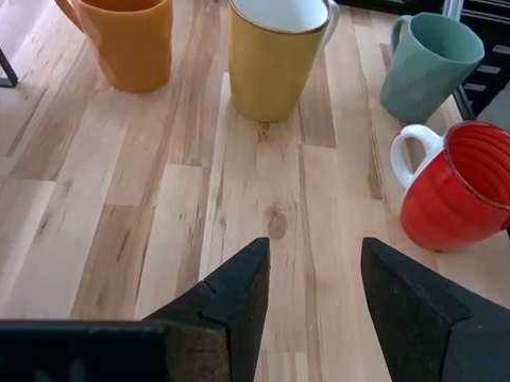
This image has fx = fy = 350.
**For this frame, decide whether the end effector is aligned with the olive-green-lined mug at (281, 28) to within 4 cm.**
no

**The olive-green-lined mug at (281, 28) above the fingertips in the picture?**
Yes.

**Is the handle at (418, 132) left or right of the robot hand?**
Right.

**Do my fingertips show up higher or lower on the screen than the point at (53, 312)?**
The fingertips are higher in the shot.

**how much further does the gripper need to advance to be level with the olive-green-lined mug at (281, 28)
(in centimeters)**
Close to 22.3 cm.

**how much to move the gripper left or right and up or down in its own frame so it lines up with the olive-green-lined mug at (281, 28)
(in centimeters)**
Go 1.8 cm to the left and 8.9 cm up.

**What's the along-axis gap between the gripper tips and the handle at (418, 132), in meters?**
Estimated 0.201 m.

